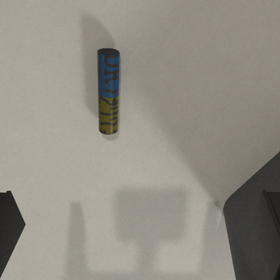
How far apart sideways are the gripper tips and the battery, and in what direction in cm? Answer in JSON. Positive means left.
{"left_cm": 1.8}

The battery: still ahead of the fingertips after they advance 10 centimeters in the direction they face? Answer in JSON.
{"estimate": false}

